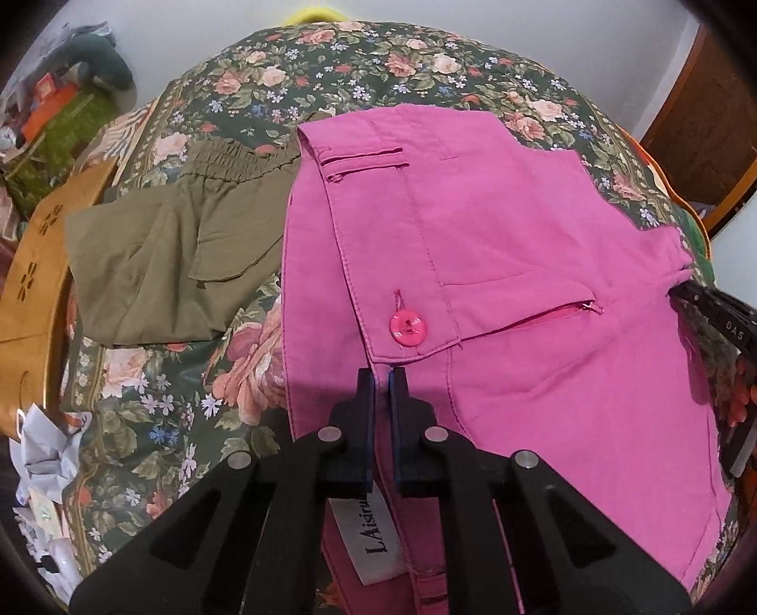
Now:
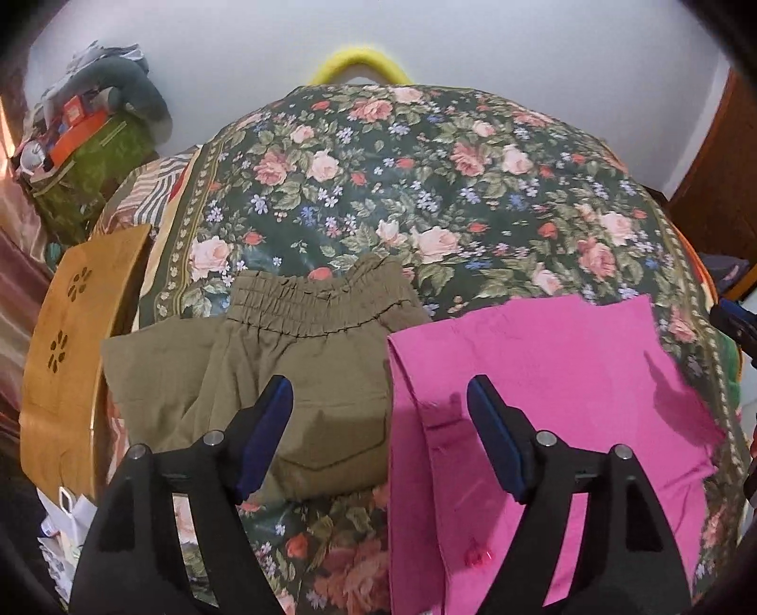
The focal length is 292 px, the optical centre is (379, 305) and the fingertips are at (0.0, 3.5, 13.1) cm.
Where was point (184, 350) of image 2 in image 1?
[137, 210]
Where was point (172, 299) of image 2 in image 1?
[134, 181]
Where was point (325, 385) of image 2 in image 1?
[256, 212]
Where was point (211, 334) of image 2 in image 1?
[162, 194]
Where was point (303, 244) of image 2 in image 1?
[251, 129]
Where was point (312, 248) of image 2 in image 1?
[259, 132]
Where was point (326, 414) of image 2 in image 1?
[254, 229]
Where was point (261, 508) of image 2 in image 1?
[187, 349]
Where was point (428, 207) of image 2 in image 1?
[363, 97]
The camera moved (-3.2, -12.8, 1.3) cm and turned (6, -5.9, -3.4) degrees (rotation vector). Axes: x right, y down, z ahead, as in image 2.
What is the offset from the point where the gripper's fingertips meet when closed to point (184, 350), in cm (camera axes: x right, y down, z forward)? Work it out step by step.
In image 1: (137, 210)
Lens distortion: too large to triangulate
Estimated depth ≈ 22.6 cm
Right of the camera ≈ -18.2 cm
Down from the camera ≈ 4.2 cm
Offset = (right, down, depth) − fingertips = (-18.2, 4.2, 22.6) − (0.0, 3.5, 13.1) = (-18.2, 0.7, 9.5) cm
Is that point where the fingertips would close? no
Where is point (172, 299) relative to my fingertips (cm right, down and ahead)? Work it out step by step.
In image 1: (134, 181)
Lens distortion: too large to triangulate
Estimated depth ≈ 25.6 cm
Right of the camera ≈ -22.2 cm
Down from the camera ≈ -0.7 cm
Offset = (right, down, depth) − fingertips = (-22.2, -0.7, 25.6) − (0.0, 3.5, 13.1) = (-22.2, -4.2, 12.5) cm
Is that point where the fingertips would close? no
